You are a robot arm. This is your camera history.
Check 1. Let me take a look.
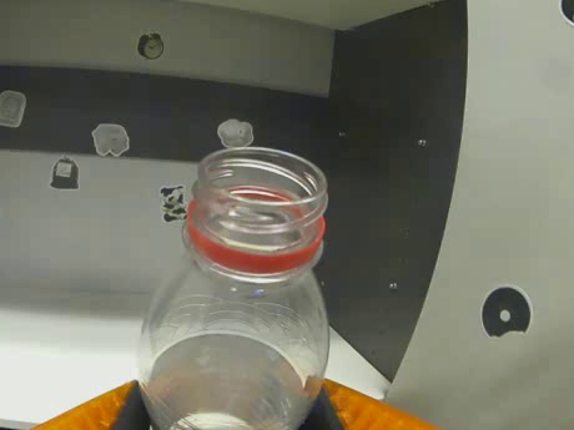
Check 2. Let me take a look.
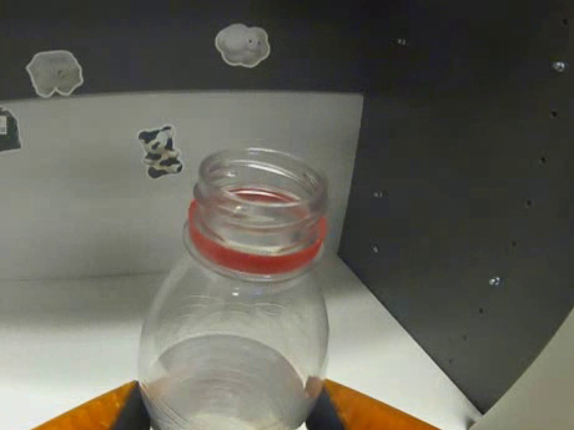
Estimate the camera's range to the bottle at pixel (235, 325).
9.9 centimeters from the camera.
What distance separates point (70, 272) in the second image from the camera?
Roughly 36.0 centimeters.
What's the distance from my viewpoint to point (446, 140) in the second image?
It's 28.2 centimeters away.
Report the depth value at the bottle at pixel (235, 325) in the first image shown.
Estimated at 9.3 centimeters.
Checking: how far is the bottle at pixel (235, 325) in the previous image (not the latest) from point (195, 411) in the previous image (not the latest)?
Roughly 3.4 centimeters.
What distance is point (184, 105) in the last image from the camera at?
Close to 32.4 centimeters.
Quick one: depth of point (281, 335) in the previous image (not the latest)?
Roughly 9.6 centimeters.
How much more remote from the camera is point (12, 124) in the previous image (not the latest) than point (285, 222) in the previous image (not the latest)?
Just about 31.2 centimeters.
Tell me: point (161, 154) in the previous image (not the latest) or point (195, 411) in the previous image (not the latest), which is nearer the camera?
Point (195, 411) in the previous image (not the latest) is nearer the lens.
